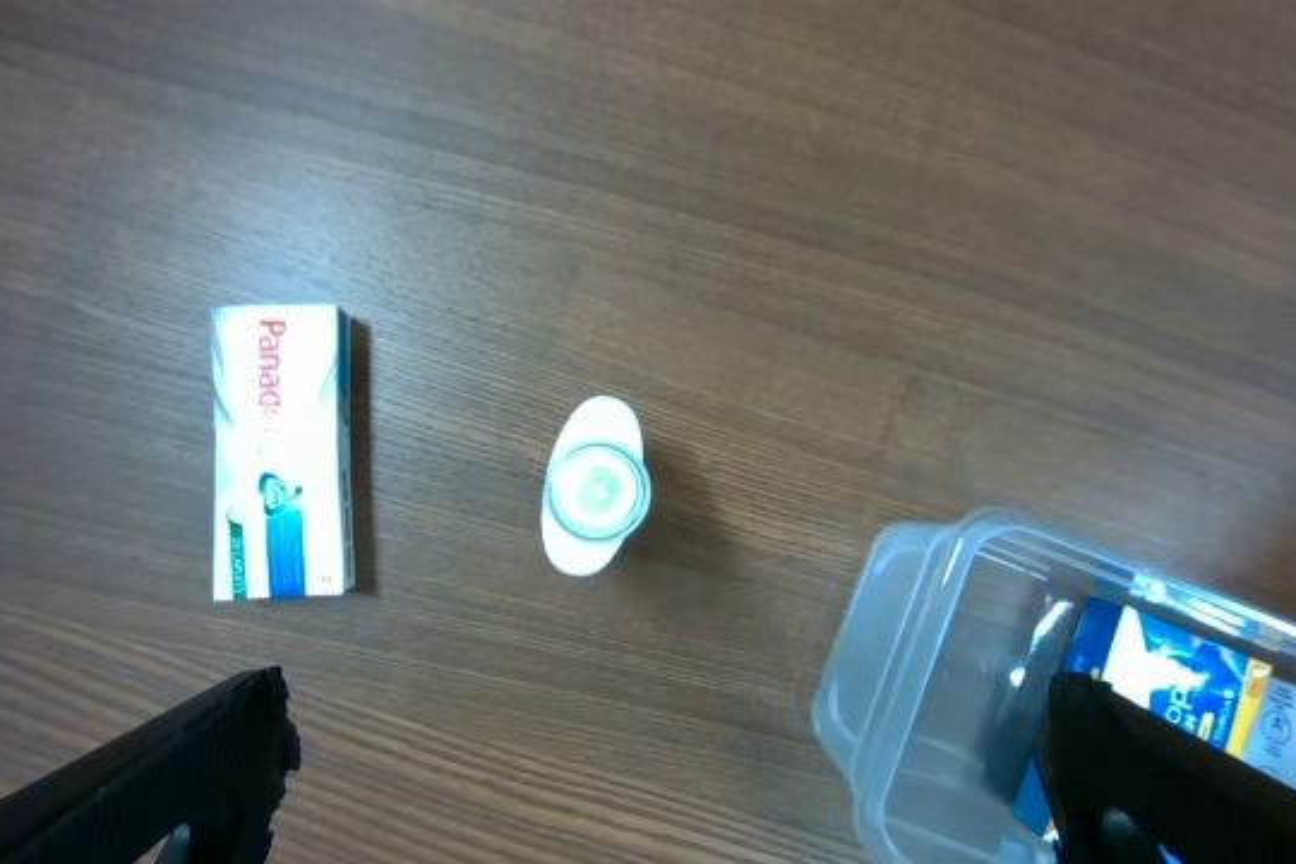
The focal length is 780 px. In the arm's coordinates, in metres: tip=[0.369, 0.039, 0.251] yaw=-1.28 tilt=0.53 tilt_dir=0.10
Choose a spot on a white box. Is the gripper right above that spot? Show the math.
White box: at (279, 344)
Where the gripper would land: (612, 564)
Offset right in the image ≈ -0.134 m
Offset up in the image ≈ 0.082 m
Image right, in the arm's axes = (cos(yaw), sin(yaw)) = (cos(-1.28), sin(-1.28)) = (0.287, -0.958)
Image up, in the arm's axes = (-sin(yaw), cos(yaw)) = (0.958, 0.287)
Move = offset right × image right + offset up × image up = -0.134 × (0.287, -0.958) + 0.082 × (0.958, 0.287) = (0.040, 0.152) m
Goal = tip + move = (0.369, 0.039) + (0.040, 0.152) = (0.409, 0.191) m
Length of the move = √(0.040² + 0.152²) = 0.157 m
Lined up (within 0.02 m)? 0.157 ≥ 0.02, so no
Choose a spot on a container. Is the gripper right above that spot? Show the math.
Container: at (951, 721)
Where the gripper would land: (612, 564)
Offset right in the image ≈ 0.166 m
Offset up in the image ≈ -0.085 m
Image right, in the arm's axes = (cos(yaw), sin(yaw)) = (cos(-1.28), sin(-1.28)) = (0.287, -0.958)
Image up, in the arm's axes = (-sin(yaw), cos(yaw)) = (0.958, 0.287)
Move = offset right × image right + offset up × image up = 0.166 × (0.287, -0.958) + (-0.085) × (0.958, 0.287) = (-0.034, -0.183) m
Goal = tip + move = (0.369, 0.039) + (-0.034, -0.183) = (0.335, -0.144) m
Length of the move = √((-0.034)² + (-0.183)²) = 0.186 m
Lined up (within 0.02 m)? 0.186 ≥ 0.02, so no
